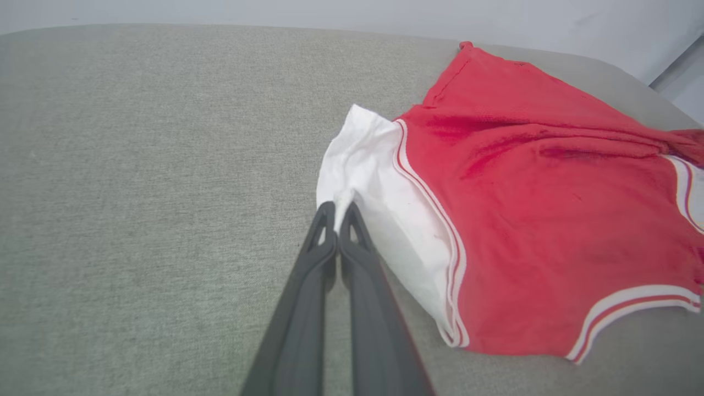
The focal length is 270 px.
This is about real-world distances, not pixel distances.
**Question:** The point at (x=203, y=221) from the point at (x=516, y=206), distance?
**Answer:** 230 mm

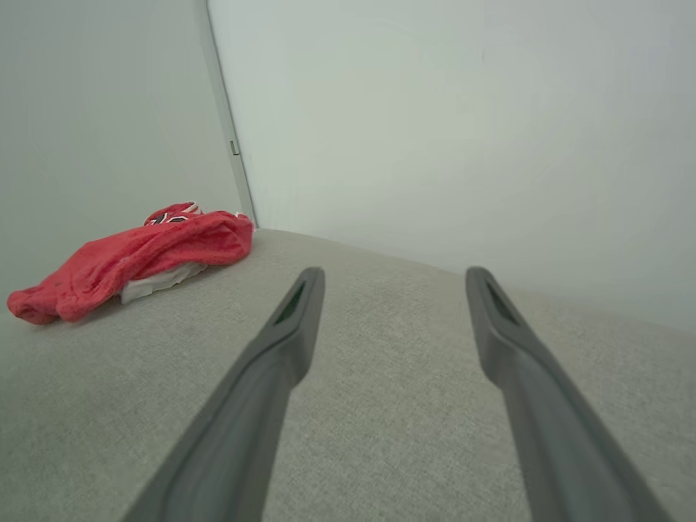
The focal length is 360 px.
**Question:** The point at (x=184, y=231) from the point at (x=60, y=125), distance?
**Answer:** 485 mm

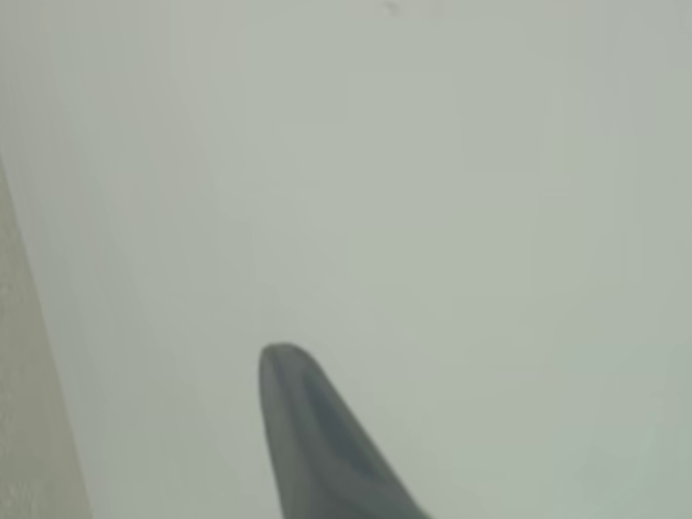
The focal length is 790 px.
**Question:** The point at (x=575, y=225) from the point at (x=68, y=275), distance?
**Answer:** 424 mm

